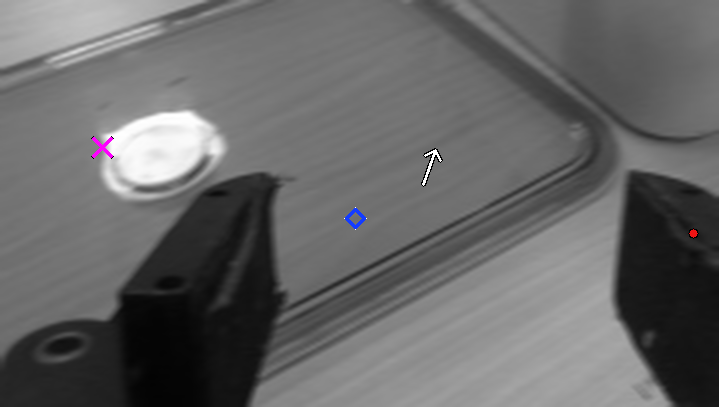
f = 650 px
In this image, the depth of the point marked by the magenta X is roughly 25.1 cm.
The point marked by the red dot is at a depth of 7.7 cm.
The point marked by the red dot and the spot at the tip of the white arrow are 16.3 cm apart.
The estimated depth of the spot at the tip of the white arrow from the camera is 23.8 cm.
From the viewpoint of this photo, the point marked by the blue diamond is 21.4 cm away.
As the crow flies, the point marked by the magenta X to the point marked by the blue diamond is 10.7 cm.
